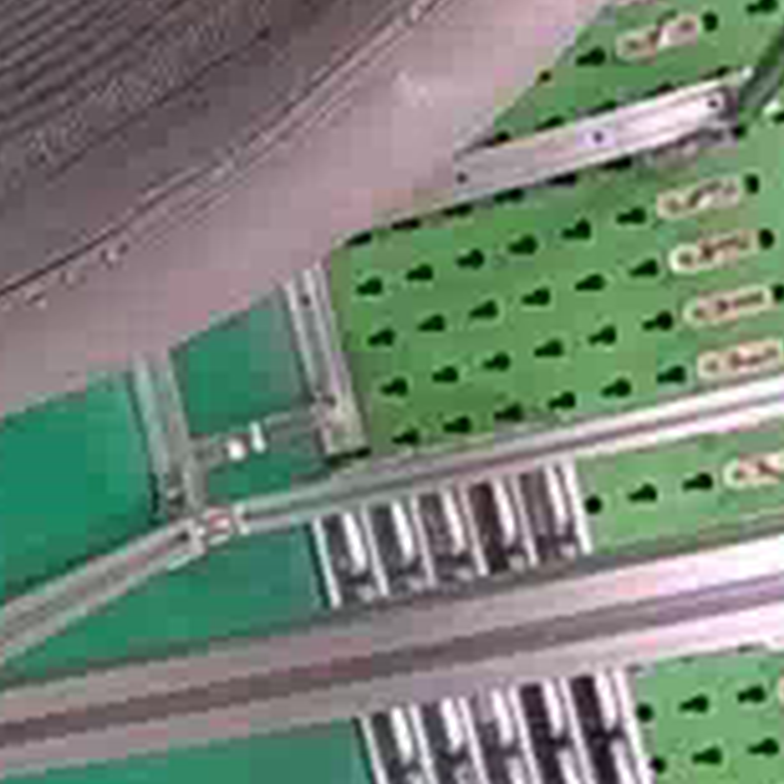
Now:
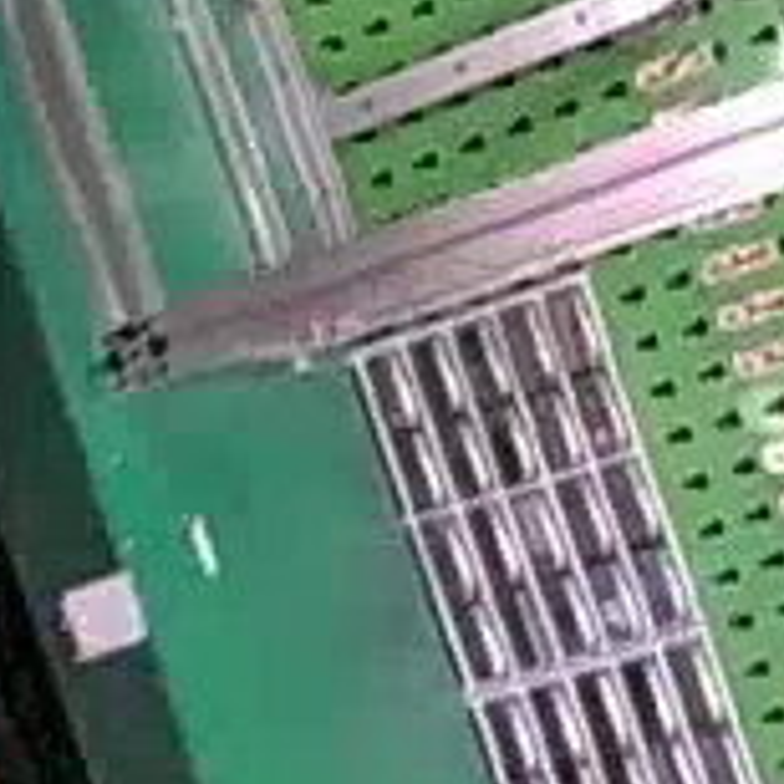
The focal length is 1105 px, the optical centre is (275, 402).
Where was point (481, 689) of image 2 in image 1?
out of view
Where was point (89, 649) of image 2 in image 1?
out of view
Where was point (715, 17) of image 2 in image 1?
[751, 144]
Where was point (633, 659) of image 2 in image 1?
out of view
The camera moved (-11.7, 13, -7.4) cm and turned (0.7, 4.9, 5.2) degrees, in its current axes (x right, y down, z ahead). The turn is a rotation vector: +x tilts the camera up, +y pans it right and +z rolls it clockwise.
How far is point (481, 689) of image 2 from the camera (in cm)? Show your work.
In image 1: out of view, so can't triangulate
Depth by eye ≈ 99.9 cm
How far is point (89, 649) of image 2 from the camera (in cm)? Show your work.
In image 1: out of view, so can't triangulate
Depth by eye ≈ 30.0 cm
